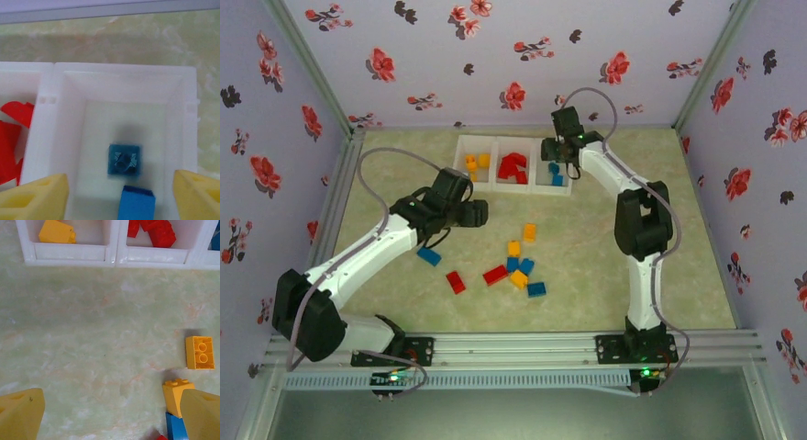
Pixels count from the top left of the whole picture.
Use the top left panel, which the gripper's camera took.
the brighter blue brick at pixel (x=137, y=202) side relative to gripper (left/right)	Right.
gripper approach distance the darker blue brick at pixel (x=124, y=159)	0.076 m.
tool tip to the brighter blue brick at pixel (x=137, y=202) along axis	0.045 m.
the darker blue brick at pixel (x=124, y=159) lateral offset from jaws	Right: 0.005 m.
